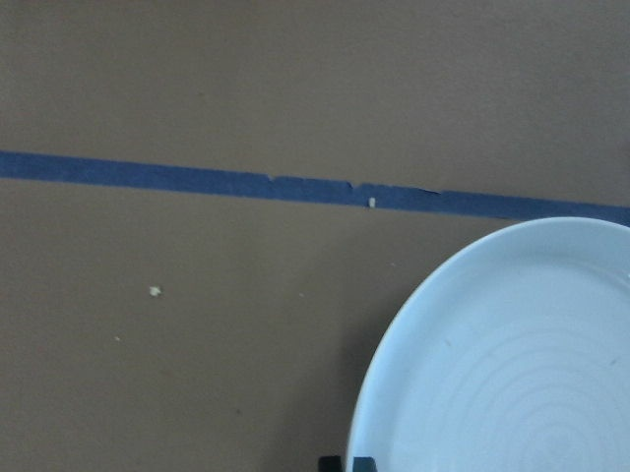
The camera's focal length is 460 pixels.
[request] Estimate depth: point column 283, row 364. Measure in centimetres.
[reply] ~17.9 cm
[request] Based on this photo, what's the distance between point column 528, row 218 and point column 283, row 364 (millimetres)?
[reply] ~123 mm
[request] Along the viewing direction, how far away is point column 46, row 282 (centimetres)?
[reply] ~16.9 cm
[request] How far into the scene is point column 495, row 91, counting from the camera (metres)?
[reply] ~0.202 m
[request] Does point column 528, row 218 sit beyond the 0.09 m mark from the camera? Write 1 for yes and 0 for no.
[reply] 1
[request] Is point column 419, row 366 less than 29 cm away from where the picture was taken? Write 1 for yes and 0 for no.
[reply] 1
